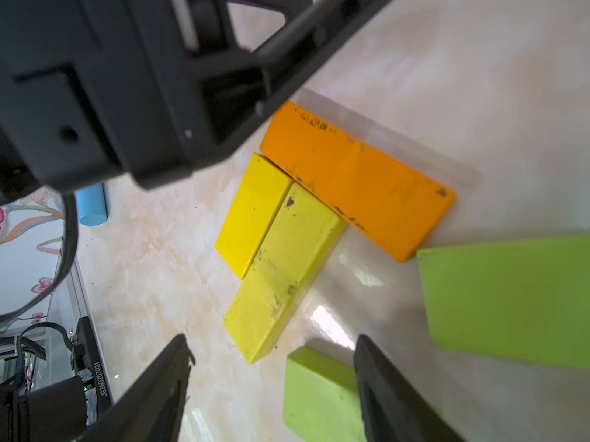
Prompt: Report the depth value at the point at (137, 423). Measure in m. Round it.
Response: I'd say 0.06 metres.

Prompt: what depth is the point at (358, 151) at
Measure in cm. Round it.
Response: About 10 centimetres from the camera.

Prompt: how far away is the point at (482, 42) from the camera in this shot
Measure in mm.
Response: Close to 90 millimetres.

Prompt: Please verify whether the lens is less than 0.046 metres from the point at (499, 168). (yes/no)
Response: No.

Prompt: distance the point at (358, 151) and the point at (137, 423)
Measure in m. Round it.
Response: Roughly 0.10 metres in a straight line.

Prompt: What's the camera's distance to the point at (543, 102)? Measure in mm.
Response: 81 millimetres, roughly.

